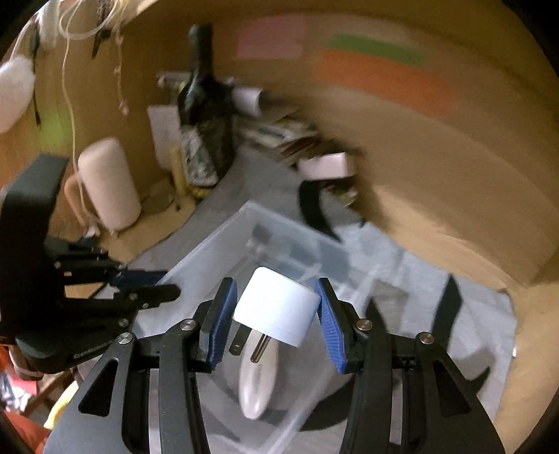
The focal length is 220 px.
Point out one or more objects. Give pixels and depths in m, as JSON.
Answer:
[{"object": "white plug adapter", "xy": [280, 307], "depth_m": 0.095}, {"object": "box", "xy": [210, 244], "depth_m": 0.213}]

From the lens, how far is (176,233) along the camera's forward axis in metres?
0.312

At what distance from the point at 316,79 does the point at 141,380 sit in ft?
1.314

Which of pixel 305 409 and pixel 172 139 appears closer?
pixel 305 409

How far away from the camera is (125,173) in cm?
28.2

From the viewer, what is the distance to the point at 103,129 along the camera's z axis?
0.255m

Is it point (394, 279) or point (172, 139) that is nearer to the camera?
point (394, 279)

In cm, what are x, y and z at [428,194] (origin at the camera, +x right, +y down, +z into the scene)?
(24.6, -5.8, 27.8)

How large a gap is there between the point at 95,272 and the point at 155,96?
1.163ft

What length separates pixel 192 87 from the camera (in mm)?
211

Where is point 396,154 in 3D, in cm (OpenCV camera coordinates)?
(18.8, -12.0, 28.2)

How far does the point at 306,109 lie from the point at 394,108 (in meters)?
0.155

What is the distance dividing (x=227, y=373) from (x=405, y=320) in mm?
222

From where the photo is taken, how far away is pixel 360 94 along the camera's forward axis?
261mm

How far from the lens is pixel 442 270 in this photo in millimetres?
245

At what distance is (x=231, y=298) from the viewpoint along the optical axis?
10.2cm

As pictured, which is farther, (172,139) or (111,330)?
(172,139)

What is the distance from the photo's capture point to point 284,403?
160 mm
